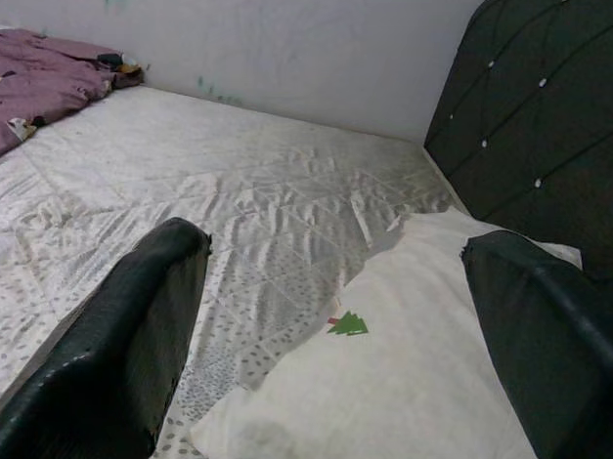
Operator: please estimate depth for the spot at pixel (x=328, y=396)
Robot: 37.0 cm
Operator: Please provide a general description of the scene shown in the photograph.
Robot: The photograph shows a bed with a pale, patterned covering set against a light-coloured wall. A white pillow lies near a dark, padded headboard, and a purplish fabric is bunched up on the far side of the bed. Two dark gripper fingers extend into view from the lower part of the image.
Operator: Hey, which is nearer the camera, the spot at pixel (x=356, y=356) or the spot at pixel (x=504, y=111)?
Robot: The spot at pixel (x=356, y=356)
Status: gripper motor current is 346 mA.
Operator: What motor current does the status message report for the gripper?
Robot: The reported gripper motor current is 346 mA.
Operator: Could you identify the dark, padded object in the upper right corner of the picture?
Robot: A headboard
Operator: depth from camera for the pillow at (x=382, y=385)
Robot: 36.6 cm
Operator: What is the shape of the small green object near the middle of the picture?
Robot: A tree-like shape with jagged edges
